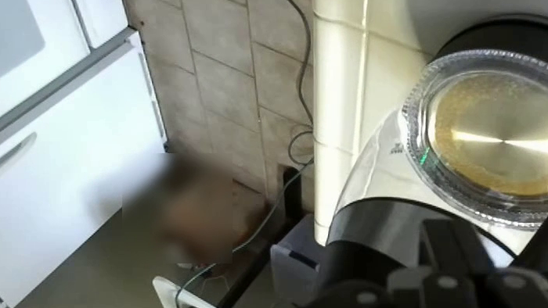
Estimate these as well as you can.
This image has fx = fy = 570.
how about the spot at pixel (18,247), is it farther than 20 feet from the camera
Reply YES or NO.
NO.
Need depth of the spot at pixel (61,213) from the camera. Report lengths in feet. Tell me briefly.
Looks like 8.1 feet.
In this picture, how far from the camera is the spot at pixel (255,105), in feet? Tell me briefly.
It's about 7.6 feet away.
What is the depth value of the spot at pixel (28,293), in feet? Tell me briefly.
It's 8.3 feet away.
